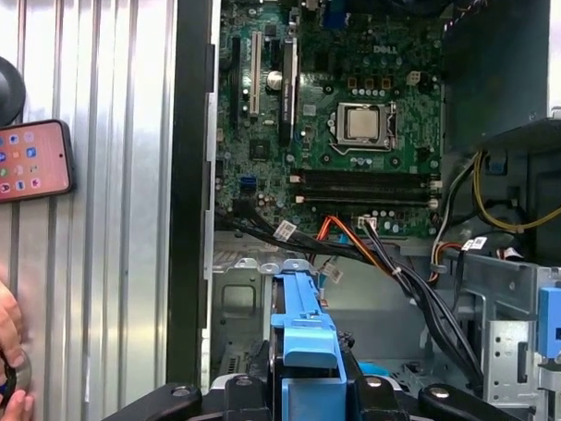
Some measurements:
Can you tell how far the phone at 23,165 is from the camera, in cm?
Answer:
Approx. 37.8 cm.
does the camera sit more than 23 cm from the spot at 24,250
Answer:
Yep.
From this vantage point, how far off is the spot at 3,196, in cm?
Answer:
Approx. 37.7 cm.
